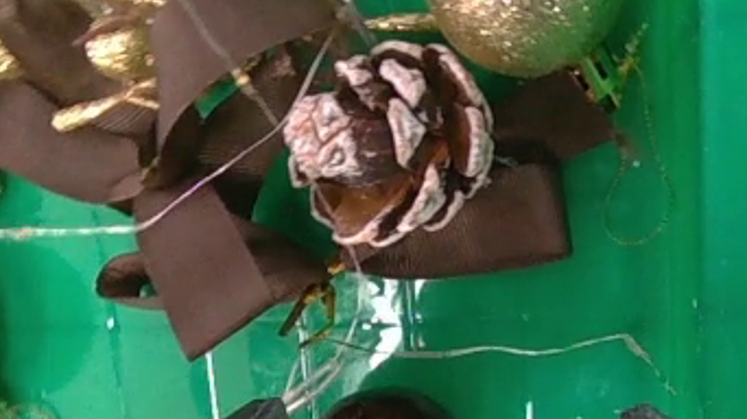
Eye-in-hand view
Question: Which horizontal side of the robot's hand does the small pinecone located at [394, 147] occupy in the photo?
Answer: Left.

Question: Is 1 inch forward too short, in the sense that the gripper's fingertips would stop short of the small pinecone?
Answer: Yes.

